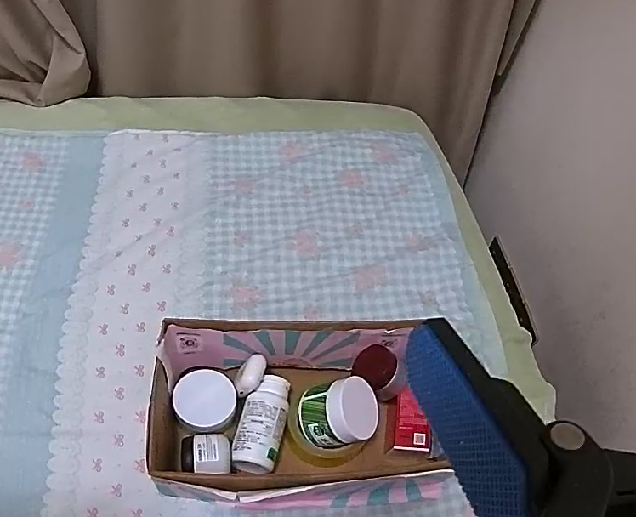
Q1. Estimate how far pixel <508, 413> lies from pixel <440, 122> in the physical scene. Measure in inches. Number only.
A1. 42.7

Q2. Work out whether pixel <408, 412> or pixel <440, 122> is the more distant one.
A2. pixel <440, 122>

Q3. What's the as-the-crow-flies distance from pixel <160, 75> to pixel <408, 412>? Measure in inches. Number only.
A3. 30.7

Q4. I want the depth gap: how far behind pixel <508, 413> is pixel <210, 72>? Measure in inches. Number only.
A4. 34.2

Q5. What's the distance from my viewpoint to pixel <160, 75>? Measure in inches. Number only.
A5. 37.5

